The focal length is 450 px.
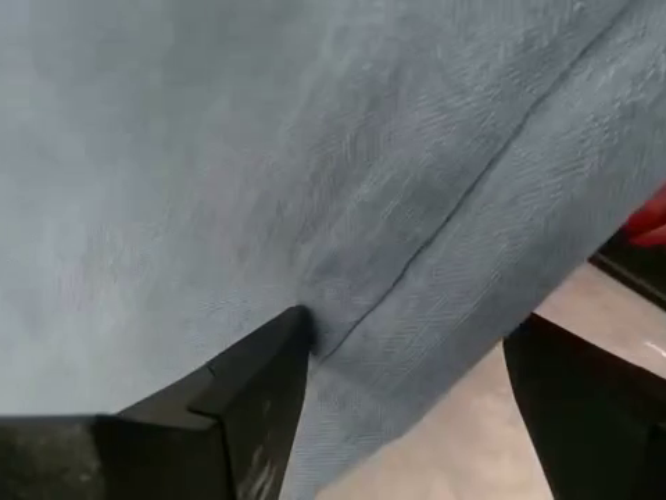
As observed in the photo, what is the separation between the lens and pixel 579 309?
239 millimetres

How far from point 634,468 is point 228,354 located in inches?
2.61

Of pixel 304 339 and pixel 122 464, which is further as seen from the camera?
pixel 304 339

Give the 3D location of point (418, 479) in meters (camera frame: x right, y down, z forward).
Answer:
(0.047, 0.125, 0.241)

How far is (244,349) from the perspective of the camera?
0.081m

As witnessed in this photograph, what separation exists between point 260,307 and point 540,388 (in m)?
0.073

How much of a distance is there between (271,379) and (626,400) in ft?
0.186

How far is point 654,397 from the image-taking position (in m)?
0.061

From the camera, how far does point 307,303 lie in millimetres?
112

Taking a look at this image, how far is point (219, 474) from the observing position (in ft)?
0.199

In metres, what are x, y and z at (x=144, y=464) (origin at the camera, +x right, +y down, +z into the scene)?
(-0.019, 0.022, 0.048)

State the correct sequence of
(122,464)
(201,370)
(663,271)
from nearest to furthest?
(122,464)
(201,370)
(663,271)

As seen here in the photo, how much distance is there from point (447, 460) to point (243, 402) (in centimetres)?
20.9

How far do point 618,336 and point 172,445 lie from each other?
0.254m

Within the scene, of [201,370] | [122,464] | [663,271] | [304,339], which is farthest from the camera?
[663,271]

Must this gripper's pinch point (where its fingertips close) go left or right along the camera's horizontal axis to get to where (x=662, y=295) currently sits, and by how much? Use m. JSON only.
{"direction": "right", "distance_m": 0.156}

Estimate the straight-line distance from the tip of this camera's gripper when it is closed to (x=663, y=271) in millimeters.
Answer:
195

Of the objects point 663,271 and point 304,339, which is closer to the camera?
point 304,339

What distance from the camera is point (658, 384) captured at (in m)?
0.065

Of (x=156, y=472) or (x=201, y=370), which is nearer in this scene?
(x=156, y=472)

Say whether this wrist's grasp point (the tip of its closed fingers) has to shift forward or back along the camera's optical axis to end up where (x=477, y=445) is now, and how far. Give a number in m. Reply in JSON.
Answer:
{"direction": "forward", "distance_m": 0.129}

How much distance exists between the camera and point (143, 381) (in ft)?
0.488

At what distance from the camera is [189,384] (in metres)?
0.068

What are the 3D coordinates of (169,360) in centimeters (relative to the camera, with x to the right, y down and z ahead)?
(-5.1, 3.5, 14.5)

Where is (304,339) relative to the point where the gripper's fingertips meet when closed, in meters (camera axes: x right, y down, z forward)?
(-0.025, 0.001, -0.006)

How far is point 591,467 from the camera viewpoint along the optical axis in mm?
73
